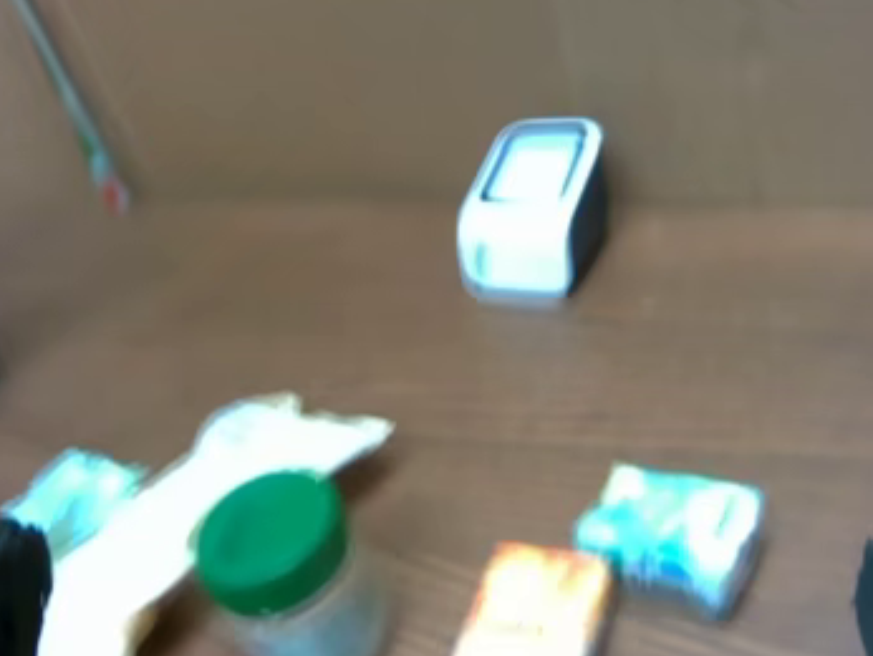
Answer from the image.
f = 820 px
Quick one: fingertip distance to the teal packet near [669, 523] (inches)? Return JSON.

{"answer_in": 11.3}

